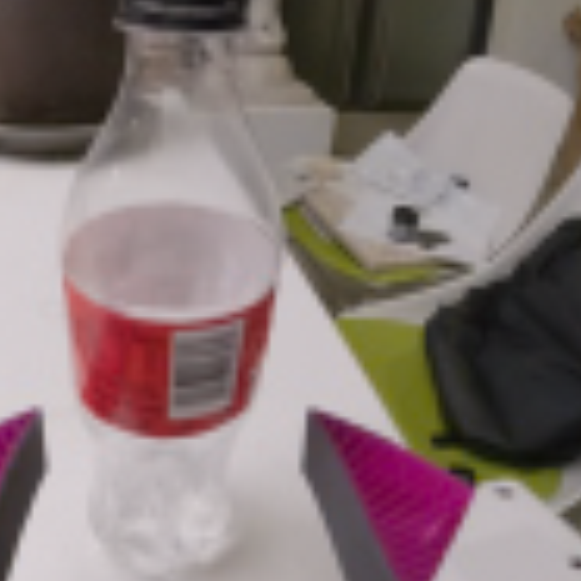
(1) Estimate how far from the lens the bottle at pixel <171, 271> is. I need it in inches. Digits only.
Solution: 4.9
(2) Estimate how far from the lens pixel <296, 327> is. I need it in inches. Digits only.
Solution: 15.5
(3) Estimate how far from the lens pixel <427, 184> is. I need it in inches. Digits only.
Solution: 49.1
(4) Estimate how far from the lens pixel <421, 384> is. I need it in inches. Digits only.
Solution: 33.1
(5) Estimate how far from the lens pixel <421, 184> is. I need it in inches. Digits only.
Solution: 49.1
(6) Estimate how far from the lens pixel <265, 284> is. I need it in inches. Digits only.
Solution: 5.6
